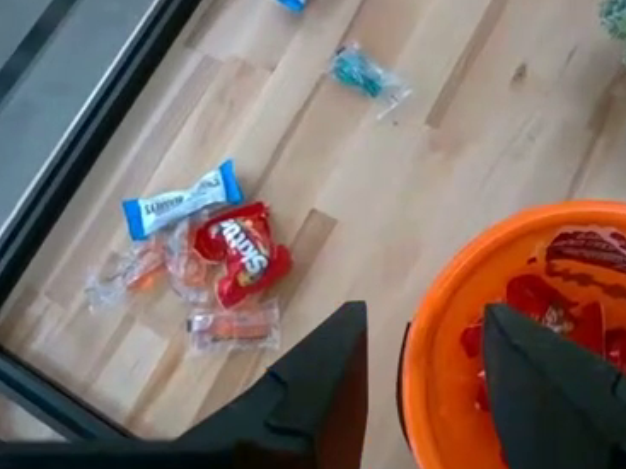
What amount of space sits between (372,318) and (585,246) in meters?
0.161

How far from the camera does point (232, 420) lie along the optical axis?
0.064 meters

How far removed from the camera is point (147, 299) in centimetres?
43.0

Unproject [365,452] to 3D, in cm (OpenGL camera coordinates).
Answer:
(3.5, -14.4, -36.3)

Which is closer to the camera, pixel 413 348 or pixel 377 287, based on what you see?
pixel 413 348

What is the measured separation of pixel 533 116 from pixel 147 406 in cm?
34.9

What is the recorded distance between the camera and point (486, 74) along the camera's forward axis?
0.408 m

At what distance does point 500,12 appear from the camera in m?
0.418

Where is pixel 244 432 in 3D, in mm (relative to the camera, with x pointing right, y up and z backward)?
(-7, -21, -61)

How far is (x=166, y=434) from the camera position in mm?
400

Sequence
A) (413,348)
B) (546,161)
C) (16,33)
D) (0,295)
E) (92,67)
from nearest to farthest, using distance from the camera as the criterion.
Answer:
(413,348)
(546,161)
(0,295)
(92,67)
(16,33)

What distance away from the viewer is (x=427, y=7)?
17.12 inches

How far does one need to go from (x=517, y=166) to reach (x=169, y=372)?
0.291 meters

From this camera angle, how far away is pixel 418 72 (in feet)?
1.385

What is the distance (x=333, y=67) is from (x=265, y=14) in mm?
84

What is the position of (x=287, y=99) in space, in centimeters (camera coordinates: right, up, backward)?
(-1.9, 10.7, -44.4)

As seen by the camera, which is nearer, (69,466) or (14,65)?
(69,466)

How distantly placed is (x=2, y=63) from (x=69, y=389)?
5.059ft

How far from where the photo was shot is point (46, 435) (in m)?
0.418

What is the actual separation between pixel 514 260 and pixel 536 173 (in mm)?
135

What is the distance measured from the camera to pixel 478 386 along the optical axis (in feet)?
1.057

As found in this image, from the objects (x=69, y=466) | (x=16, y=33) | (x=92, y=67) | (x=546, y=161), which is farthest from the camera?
(x=16, y=33)

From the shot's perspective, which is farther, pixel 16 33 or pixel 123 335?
pixel 16 33
